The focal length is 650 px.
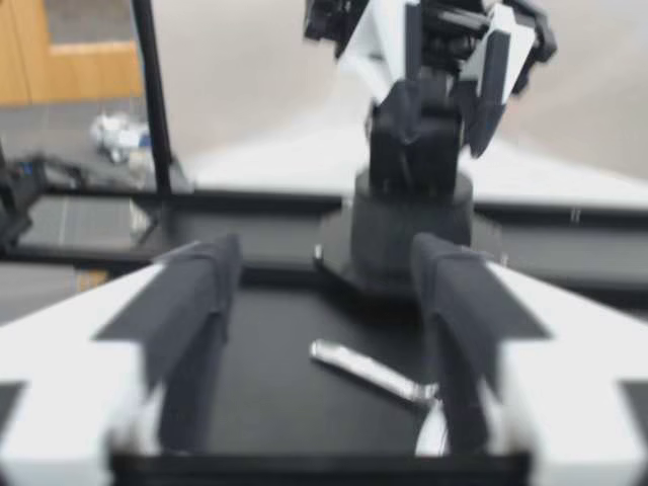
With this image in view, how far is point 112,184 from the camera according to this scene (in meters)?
0.878

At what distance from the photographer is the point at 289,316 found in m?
0.636

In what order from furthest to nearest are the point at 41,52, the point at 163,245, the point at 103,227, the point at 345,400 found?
the point at 41,52
the point at 103,227
the point at 163,245
the point at 345,400

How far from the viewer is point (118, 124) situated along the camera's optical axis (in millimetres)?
2862

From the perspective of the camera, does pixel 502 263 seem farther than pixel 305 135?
No

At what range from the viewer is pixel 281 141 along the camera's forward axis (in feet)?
3.031

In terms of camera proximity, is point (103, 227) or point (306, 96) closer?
point (306, 96)

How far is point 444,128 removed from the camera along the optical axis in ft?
1.952

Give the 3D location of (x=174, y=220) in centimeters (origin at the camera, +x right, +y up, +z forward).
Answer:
(-18.5, 4.1, 82.0)

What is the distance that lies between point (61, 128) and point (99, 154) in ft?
1.484

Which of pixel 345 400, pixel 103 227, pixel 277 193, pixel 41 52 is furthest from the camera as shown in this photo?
pixel 41 52

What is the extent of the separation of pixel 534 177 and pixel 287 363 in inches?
20.86

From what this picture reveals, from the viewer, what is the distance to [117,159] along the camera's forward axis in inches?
110.20

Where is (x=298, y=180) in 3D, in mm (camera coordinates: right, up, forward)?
(-31, 100, 896)

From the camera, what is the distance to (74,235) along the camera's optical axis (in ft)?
7.427

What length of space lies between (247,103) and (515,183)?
39.0 cm

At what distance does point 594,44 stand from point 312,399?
61.4cm

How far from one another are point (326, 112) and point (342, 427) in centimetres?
53.3

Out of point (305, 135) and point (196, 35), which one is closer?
point (196, 35)

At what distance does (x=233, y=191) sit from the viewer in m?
0.851

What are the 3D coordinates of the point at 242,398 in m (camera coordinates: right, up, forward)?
(-0.064, -0.121, 0.533)

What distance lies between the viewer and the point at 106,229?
2293mm

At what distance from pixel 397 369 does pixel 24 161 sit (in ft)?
1.758
